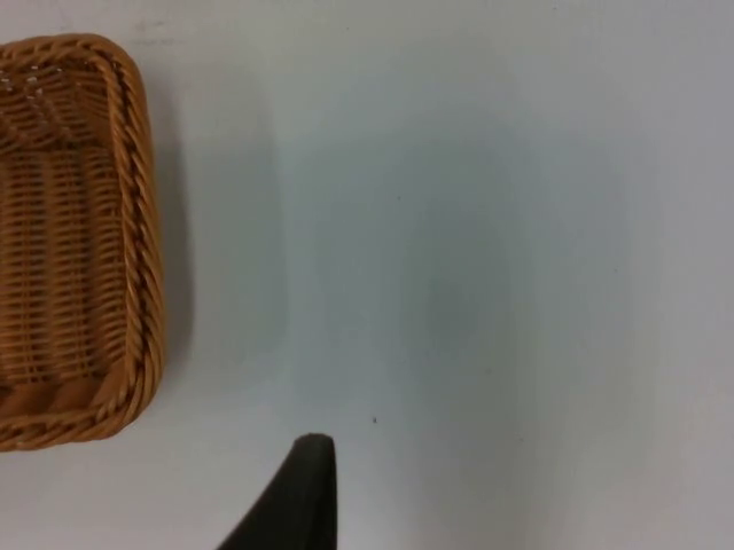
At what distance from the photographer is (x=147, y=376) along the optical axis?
30.6cm

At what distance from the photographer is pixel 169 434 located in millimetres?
358

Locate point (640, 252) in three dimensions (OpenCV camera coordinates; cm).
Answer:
(14.4, -2.2, 37.0)

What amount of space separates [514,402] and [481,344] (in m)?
0.034

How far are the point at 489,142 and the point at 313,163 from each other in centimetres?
9.8

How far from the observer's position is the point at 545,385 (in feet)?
1.164

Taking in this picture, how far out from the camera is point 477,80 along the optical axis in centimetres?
39.9

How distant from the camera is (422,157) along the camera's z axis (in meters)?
0.389

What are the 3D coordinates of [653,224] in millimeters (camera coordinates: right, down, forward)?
(152, -38, 373)

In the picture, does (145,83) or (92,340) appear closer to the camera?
(92,340)

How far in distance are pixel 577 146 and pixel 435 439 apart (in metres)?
0.178

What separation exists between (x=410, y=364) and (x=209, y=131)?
17.6 centimetres

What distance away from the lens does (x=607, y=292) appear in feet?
1.197

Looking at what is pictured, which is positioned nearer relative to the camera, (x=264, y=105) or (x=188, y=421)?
(x=188, y=421)

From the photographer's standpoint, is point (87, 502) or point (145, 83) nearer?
point (87, 502)

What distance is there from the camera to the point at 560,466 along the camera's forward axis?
345 mm

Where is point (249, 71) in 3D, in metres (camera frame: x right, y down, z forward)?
(-0.068, -0.130, 0.408)

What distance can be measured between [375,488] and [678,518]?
0.475ft

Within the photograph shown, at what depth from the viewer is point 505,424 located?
351mm

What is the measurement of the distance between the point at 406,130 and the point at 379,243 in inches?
2.71

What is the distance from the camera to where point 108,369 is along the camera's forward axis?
356 millimetres
